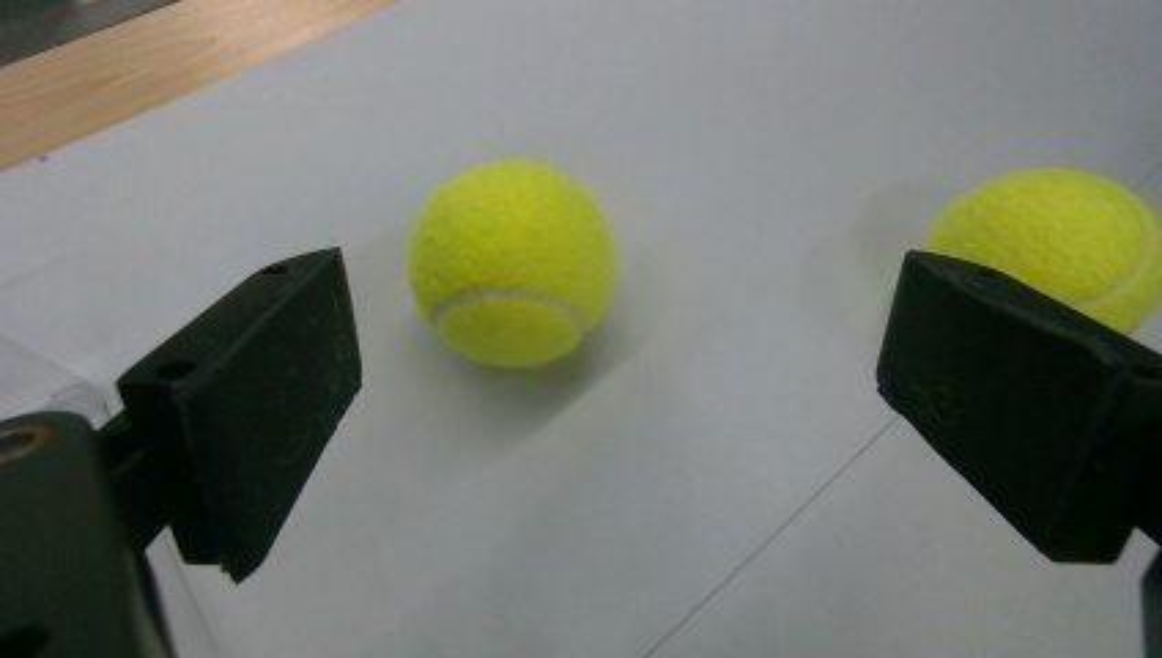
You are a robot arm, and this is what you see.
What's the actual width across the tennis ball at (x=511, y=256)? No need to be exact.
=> 6 cm
